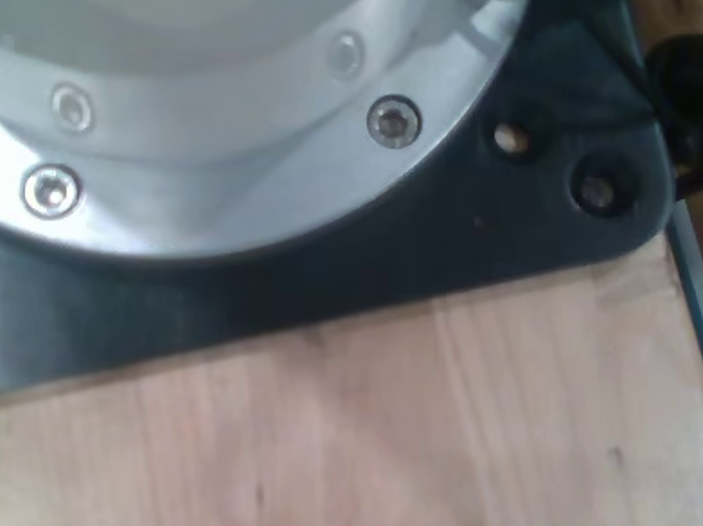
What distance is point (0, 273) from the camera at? about 0.165 m
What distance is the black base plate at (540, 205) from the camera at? about 0.188 m
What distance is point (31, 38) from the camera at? about 0.101 m
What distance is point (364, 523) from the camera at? about 0.182 m
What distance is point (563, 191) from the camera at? about 0.189 m
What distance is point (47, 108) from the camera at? about 0.120 m
